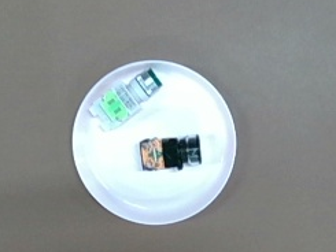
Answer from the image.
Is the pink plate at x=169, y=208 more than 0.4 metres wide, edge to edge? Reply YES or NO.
NO

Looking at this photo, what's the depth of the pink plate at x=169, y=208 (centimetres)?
Maybe 62.1 centimetres.

